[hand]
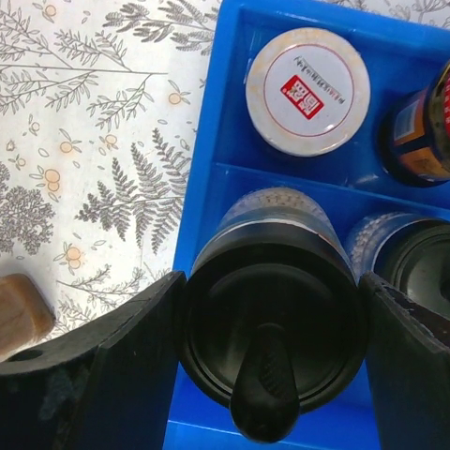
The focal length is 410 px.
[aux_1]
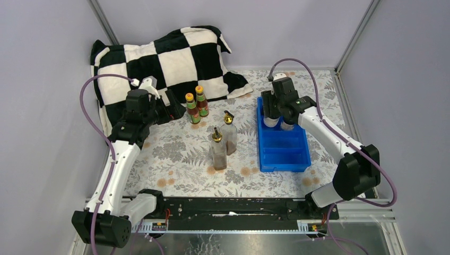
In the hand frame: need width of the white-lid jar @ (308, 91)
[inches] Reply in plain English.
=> 2.3 inches or so.
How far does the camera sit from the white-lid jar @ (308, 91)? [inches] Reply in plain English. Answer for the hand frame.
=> The depth is 7.7 inches.
